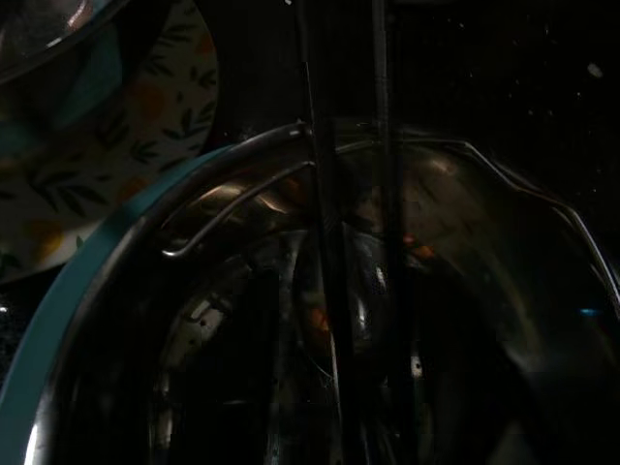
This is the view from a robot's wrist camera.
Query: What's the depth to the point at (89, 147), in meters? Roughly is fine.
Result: About 0.15 m from the camera.
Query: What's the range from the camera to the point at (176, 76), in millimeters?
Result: That's 167 mm.
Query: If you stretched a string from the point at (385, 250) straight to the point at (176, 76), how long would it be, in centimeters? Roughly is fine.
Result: It's about 13 cm.
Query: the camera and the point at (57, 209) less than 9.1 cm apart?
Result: no
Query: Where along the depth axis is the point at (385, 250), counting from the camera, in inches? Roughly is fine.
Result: Roughly 3 in.
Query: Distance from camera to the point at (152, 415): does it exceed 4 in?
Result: no
